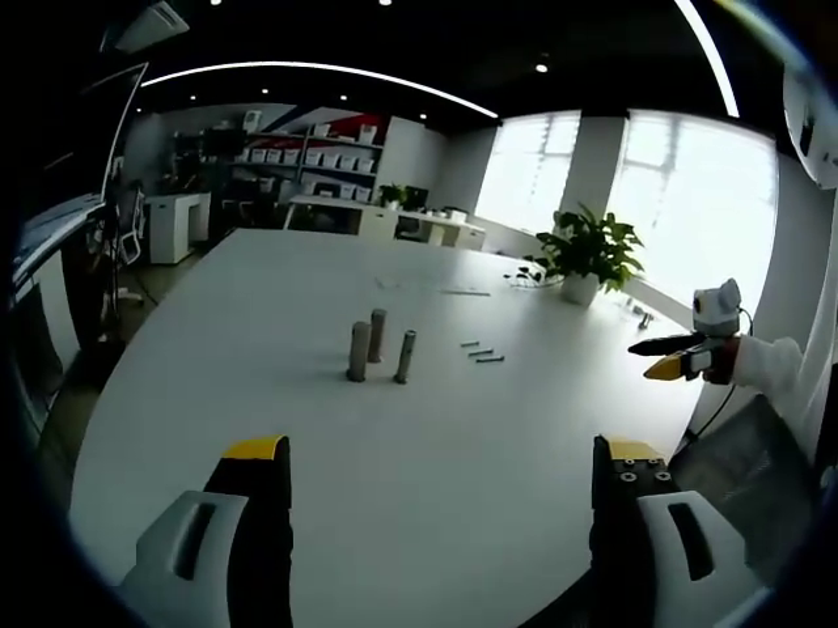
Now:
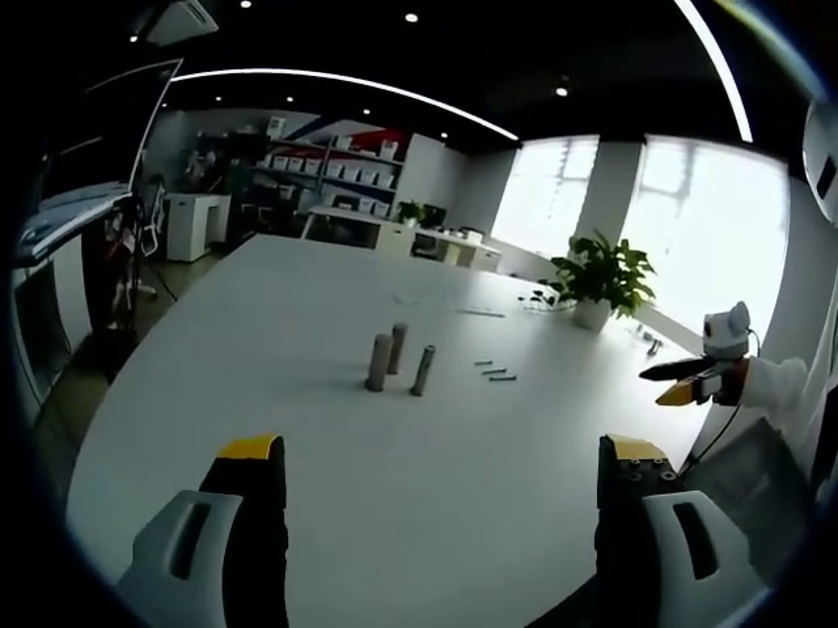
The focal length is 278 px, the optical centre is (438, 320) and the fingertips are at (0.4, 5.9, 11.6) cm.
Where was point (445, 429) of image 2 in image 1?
[432, 417]
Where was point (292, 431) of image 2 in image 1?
[287, 427]
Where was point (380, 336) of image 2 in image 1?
[358, 324]
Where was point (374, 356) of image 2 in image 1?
[353, 345]
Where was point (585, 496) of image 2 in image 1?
[580, 478]
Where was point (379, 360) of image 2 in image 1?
[359, 349]
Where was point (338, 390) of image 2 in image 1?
[323, 382]
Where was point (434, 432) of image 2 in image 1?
[420, 421]
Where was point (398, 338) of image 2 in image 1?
[377, 324]
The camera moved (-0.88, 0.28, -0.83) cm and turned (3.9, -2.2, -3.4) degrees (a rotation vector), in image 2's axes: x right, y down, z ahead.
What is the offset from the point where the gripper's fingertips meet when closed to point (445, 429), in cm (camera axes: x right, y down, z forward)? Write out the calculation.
Match in image 1: (432, 417)
Lens distortion: small
Without the rotation = (432, 417) rotated by (-3.9, 2.2, 3.4) degrees = (436, 438)
Shift in x = 436 - 445 = -9 px, too small to triangulate
Depth ≈ 28.0 cm
Right of the camera ≈ 0.8 cm
Down from the camera ≈ 11.7 cm
From the fingertips = (right, down, depth) - fingertips = (0.8, 11.7, 28.0) - (0.4, 5.9, 11.6) = (0.4, 5.8, 16.4) cm
Between the fingers? no
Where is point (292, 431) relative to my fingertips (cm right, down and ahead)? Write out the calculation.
Match in image 1: (287, 427)
Lens distortion: too large to triangulate
Depth ≈ 21.3 cm
Right of the camera ≈ -13.2 cm
Down from the camera ≈ 10.1 cm
From the fingertips = (right, down, depth) - fingertips = (-13.2, 10.1, 21.3) - (0.4, 5.9, 11.6) = (-13.6, 4.2, 9.7) cm
Between the fingers? no
